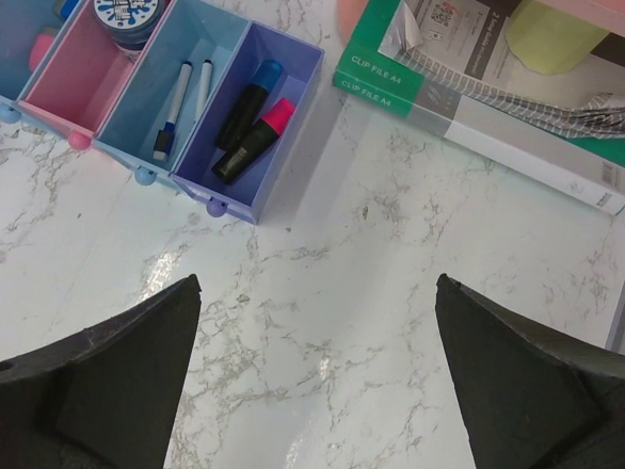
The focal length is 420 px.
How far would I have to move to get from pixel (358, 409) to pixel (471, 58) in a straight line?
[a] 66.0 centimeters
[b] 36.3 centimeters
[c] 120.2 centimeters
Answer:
b
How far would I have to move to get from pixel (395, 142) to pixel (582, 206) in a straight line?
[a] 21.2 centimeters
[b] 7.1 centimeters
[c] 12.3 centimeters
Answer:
a
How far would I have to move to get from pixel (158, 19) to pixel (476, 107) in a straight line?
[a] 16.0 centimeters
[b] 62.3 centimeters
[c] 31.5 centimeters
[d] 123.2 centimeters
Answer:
c
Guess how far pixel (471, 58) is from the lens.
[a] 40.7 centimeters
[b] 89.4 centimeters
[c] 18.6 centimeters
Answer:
a
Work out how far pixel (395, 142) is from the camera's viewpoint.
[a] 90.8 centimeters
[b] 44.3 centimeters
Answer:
b
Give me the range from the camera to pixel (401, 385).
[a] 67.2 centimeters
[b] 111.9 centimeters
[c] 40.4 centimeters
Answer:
c
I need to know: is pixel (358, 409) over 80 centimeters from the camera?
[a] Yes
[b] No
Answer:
b
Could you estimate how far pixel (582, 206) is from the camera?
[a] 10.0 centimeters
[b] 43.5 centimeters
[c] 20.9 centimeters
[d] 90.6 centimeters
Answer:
b
